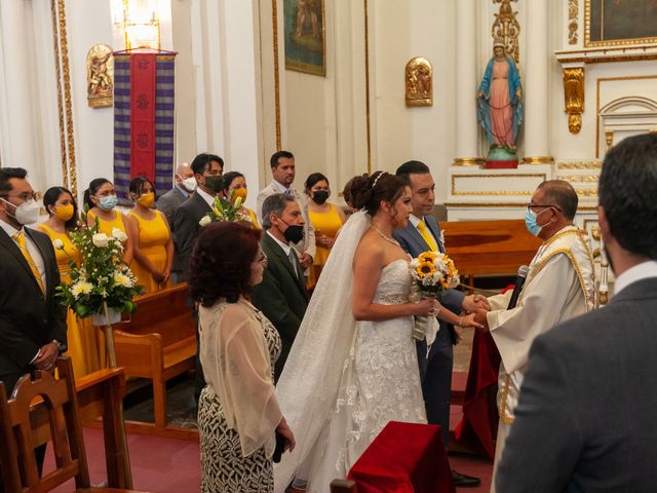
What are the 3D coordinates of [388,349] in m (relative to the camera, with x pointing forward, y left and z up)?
(3.91, -0.30, -0.52)

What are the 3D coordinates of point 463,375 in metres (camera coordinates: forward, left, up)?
(6.81, -1.19, -1.14)

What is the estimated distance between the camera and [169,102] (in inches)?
312

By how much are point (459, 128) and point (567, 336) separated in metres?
10.8

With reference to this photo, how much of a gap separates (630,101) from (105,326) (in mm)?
8963

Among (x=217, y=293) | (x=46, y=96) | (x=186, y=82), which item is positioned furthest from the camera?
(x=46, y=96)

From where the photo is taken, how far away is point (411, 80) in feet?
40.3

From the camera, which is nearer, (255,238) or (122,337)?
(255,238)

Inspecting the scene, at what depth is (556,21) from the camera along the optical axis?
11.4m

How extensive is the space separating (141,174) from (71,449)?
16.4 ft

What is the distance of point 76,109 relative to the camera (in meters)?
9.66

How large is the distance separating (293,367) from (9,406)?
5.67 ft

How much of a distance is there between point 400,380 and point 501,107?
8208 mm

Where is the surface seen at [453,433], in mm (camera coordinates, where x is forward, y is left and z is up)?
(4977, -804, -1208)

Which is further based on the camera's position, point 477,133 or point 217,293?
point 477,133

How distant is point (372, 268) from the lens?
3.81 meters

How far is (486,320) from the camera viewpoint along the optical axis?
4012 millimetres

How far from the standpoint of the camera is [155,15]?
794cm

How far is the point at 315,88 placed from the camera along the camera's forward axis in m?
10.6

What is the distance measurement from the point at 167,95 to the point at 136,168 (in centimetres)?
83

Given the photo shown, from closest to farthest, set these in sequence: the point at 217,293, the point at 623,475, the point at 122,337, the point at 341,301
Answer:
1. the point at 623,475
2. the point at 217,293
3. the point at 341,301
4. the point at 122,337

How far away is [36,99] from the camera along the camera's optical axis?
10.2 m
